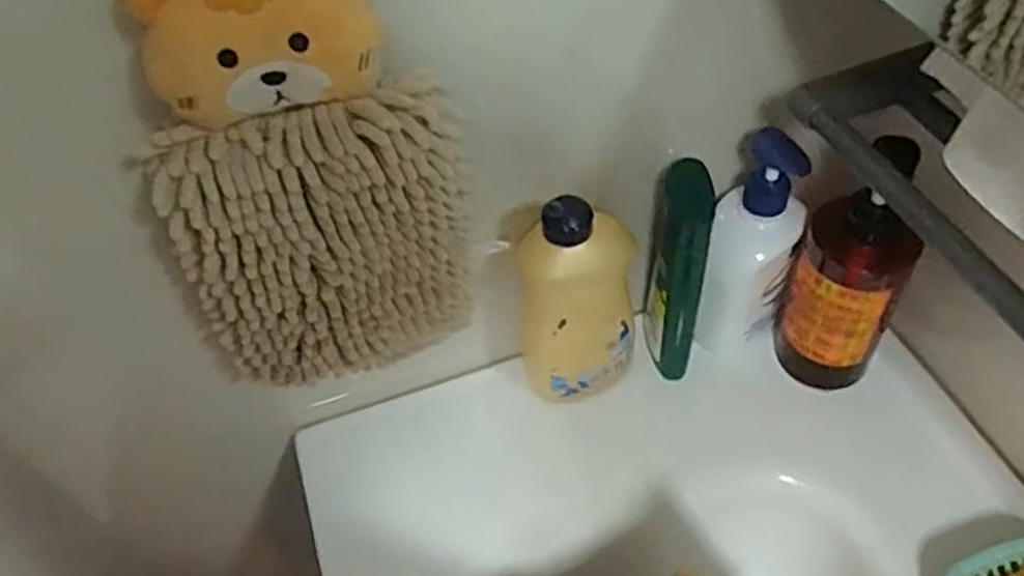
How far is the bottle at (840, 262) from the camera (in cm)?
55.8
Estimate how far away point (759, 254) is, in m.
0.54
